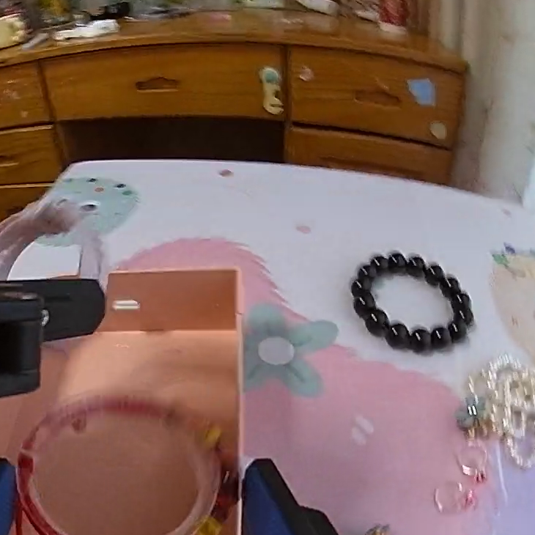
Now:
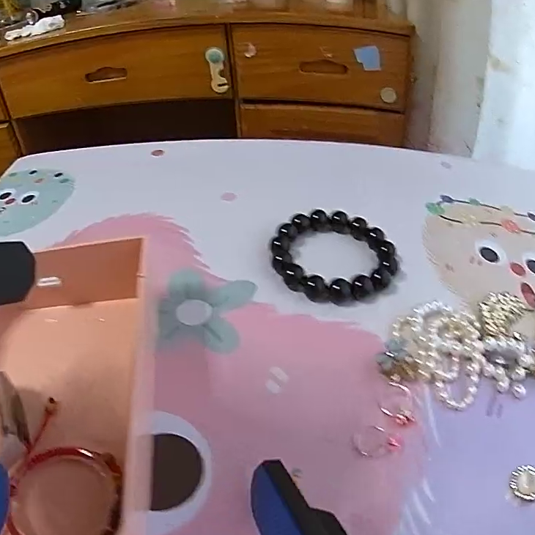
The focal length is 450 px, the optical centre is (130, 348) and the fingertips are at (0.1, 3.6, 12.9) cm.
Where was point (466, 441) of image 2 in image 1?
[530, 499]
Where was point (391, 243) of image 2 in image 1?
[466, 294]
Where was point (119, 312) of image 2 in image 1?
[197, 343]
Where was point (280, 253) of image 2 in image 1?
[363, 296]
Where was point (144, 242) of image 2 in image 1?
[238, 274]
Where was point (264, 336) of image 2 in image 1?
[346, 382]
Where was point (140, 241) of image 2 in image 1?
[234, 273]
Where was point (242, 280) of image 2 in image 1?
[323, 320]
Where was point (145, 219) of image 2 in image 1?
[220, 244]
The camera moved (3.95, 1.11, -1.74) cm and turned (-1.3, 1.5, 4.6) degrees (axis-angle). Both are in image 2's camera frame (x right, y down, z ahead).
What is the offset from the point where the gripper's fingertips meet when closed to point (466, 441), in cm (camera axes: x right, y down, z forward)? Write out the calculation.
In image 1: (530, 499)
Lens distortion: too large to triangulate
Depth by eye ≈ 18.2 cm
Right of the camera ≈ 17.4 cm
Down from the camera ≈ 4.8 cm
From the fingertips = (right, down, depth) − fingertips = (17.4, 4.8, 18.2) − (0.1, 3.6, 12.9) = (17.3, 1.2, 5.3) cm
Between the fingers? no
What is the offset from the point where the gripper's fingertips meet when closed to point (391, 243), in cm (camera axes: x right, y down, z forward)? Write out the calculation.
In image 1: (466, 294)
Lens distortion: too large to triangulate
Depth by eye ≈ 26.1 cm
Right of the camera ≈ 17.6 cm
Down from the camera ≈ -7.1 cm
From the fingertips = (right, down, depth) − fingertips = (17.6, -7.1, 26.1) − (0.1, 3.6, 12.9) = (17.5, -10.7, 13.2) cm
Between the fingers? no
